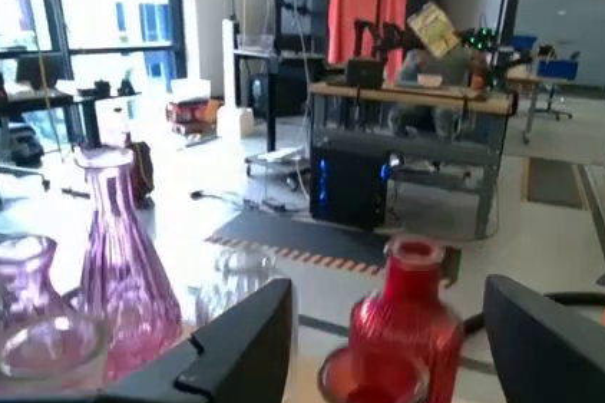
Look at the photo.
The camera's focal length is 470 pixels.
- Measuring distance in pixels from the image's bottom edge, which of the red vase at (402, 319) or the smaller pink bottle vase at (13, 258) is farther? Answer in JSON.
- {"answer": "the smaller pink bottle vase"}
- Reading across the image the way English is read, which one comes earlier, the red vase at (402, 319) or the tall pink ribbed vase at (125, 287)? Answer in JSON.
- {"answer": "the tall pink ribbed vase"}
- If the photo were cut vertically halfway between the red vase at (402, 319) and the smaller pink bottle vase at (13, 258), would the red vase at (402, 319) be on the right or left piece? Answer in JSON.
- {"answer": "right"}
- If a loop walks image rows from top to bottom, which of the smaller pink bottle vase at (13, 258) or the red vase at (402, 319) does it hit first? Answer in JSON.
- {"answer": "the smaller pink bottle vase"}
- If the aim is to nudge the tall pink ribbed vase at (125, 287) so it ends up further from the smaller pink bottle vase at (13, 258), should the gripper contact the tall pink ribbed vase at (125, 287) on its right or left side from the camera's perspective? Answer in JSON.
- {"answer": "left"}
